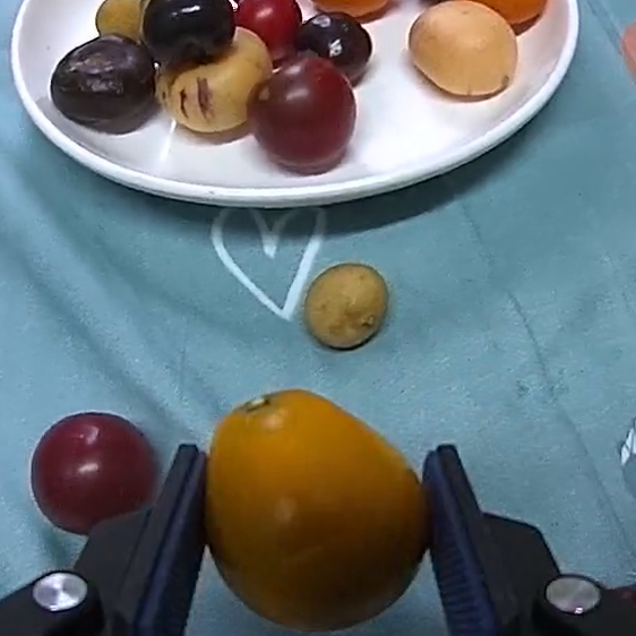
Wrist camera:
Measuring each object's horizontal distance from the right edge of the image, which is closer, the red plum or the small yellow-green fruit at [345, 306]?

The small yellow-green fruit

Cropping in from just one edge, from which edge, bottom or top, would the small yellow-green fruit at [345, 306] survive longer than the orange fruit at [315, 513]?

Bottom

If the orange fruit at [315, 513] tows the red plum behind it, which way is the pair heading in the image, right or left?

Right

